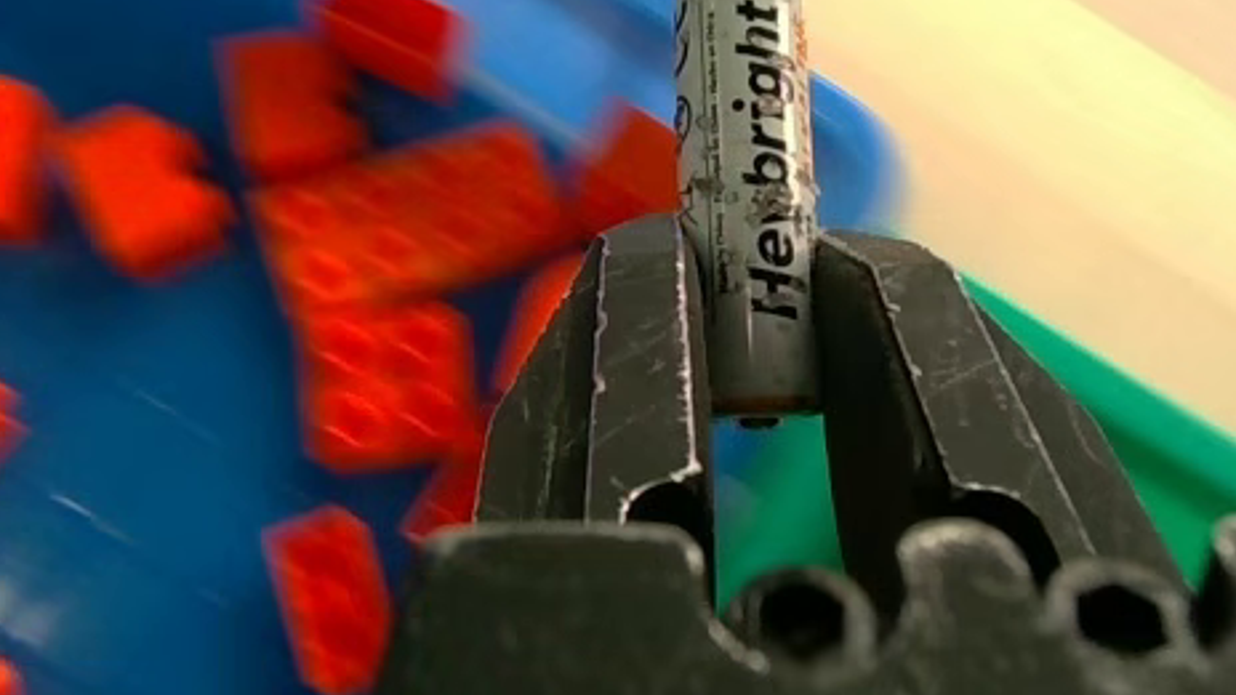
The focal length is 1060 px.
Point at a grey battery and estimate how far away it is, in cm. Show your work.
Pixel: (741, 166)
Endpoints: (681, 181), (814, 176)
Size in the image = sqrt((814 - 681)**2 + (181 - 176)**2) = 133 px
Actual size ~ 1.4 cm
Distance = focal length * actual size / size in the image = 1060 * 1.4 / 133 = 11.2 cm
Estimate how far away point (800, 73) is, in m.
0.120
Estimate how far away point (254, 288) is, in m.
0.224
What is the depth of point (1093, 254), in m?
0.281
